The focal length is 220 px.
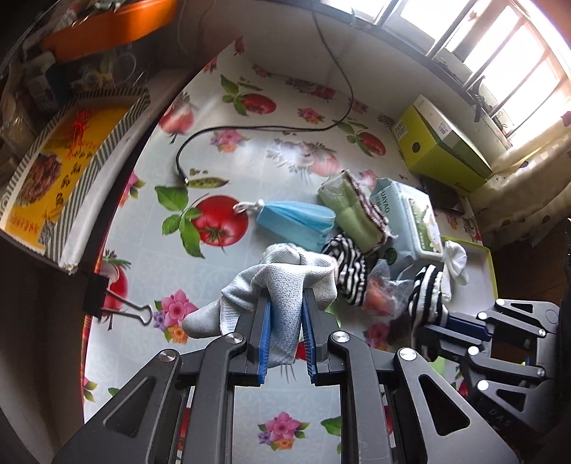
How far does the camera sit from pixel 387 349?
247 mm

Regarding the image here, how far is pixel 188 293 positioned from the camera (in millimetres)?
213

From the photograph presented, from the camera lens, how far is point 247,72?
1.202 feet

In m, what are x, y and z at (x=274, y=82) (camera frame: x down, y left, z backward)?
(-0.349, 0.021, -0.399)

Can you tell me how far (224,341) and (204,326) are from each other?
57mm

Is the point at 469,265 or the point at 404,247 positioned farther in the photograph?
the point at 469,265

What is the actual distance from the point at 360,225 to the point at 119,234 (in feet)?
0.979

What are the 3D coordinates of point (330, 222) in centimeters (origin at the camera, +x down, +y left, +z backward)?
(-2.0, -5.4, -25.3)

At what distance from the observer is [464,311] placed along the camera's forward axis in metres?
0.308

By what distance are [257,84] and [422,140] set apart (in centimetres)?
36.9

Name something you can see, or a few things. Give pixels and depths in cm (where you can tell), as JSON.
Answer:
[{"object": "yellow-green box", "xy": [439, 143], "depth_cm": 32.4}, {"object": "black cable", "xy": [252, 127]}, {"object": "blue face mask", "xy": [296, 220], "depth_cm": 25.0}, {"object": "grey sock", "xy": [282, 286], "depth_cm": 10.8}, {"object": "binder clip", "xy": [114, 303], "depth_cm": 18.2}]

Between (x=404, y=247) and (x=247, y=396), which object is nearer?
(x=247, y=396)

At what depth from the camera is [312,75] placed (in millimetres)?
406

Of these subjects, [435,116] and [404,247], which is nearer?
[404,247]

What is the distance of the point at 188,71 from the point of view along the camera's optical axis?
1.218ft

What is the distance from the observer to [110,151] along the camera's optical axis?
238 mm

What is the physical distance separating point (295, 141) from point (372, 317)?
0.293 metres

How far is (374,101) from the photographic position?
0.442 metres
